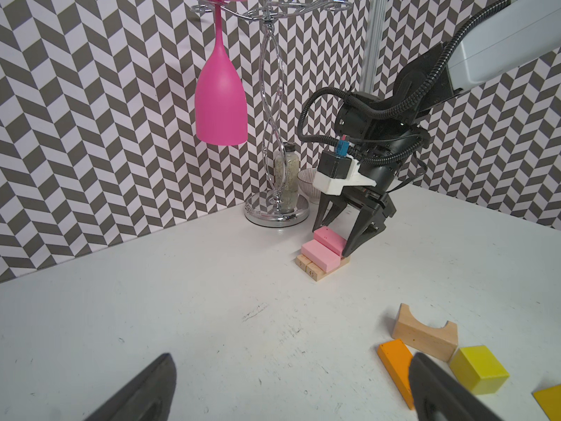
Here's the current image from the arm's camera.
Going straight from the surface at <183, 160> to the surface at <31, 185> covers 23.2 cm.
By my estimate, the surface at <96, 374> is 23.7 cm from the camera.
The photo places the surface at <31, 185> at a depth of 37.1 cm.
